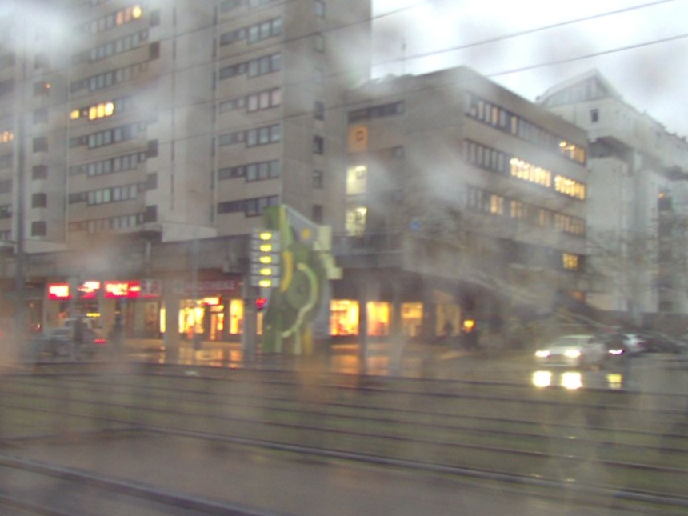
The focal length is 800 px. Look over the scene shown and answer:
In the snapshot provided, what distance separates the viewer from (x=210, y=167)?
6758 centimetres

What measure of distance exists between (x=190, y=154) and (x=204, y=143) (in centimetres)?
202

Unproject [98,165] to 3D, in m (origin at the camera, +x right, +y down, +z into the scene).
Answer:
(-24.62, -8.99, 78.89)

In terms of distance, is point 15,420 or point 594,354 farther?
point 594,354

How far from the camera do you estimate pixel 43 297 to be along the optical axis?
61447 mm

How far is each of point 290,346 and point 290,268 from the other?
14.0 feet

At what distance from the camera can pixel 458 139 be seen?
6229 centimetres

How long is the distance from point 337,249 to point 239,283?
6700mm

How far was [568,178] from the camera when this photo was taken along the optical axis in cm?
7929

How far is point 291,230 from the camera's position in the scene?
3929cm

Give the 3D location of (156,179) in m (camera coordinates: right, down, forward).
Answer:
(-16.02, -6.50, 67.67)

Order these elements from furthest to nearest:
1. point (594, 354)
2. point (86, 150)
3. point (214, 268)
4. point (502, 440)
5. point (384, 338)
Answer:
1. point (86, 150)
2. point (384, 338)
3. point (214, 268)
4. point (594, 354)
5. point (502, 440)

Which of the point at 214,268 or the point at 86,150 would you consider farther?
the point at 86,150

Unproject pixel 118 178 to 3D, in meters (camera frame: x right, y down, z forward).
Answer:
(-21.44, -7.30, 74.87)

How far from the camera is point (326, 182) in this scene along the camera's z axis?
6664 centimetres

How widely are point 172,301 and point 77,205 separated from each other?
31.1 metres

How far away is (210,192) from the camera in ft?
221

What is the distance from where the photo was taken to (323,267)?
4316 centimetres

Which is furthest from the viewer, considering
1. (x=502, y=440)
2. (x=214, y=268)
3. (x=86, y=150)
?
(x=86, y=150)

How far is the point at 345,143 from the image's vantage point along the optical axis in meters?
68.7

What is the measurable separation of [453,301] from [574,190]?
88.2 feet

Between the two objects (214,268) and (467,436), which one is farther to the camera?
(214,268)

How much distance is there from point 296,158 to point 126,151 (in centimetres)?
1973
